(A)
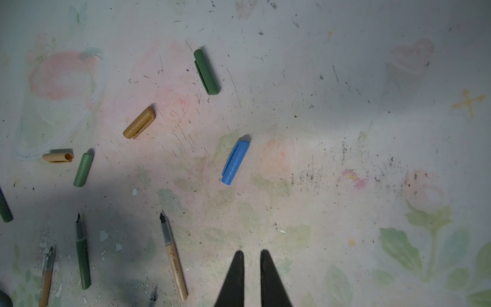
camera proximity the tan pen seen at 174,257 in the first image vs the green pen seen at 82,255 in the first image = tan pen
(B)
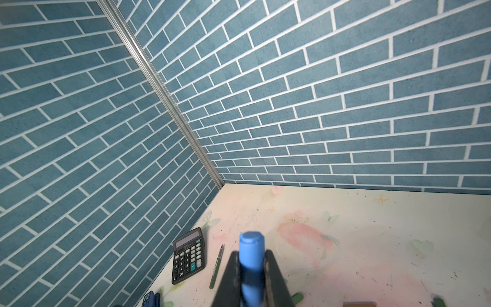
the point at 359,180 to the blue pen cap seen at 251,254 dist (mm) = 569
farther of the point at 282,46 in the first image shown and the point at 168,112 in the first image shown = point at 168,112 in the first image shown
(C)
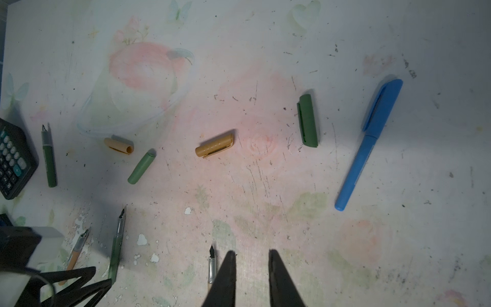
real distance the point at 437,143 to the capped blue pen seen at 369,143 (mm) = 62
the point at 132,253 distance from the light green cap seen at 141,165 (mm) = 137
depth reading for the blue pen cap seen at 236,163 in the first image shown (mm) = 218
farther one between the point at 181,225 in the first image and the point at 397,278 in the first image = point at 181,225 in the first image
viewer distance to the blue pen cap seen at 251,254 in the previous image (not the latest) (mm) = 80
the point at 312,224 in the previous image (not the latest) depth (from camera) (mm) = 521
